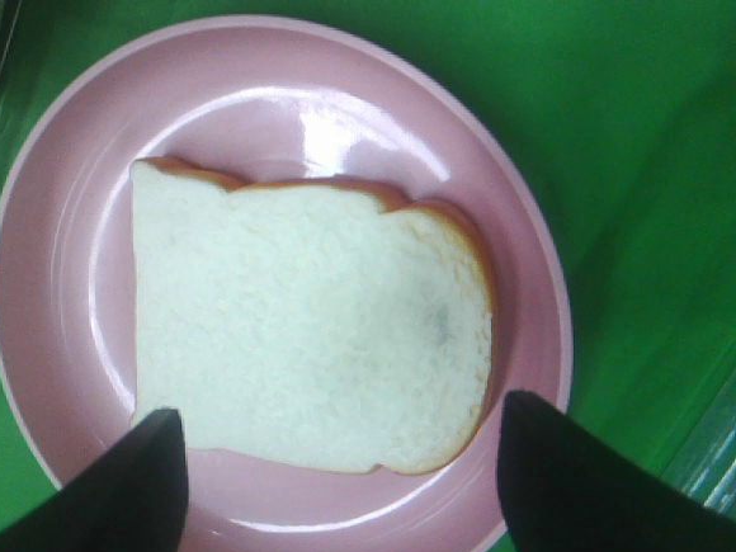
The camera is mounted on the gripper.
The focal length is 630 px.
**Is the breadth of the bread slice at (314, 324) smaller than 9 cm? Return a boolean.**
false

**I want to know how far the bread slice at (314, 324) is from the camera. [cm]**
21.6 cm

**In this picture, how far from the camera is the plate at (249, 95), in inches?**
8.9 in

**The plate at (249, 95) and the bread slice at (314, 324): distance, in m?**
0.084 m

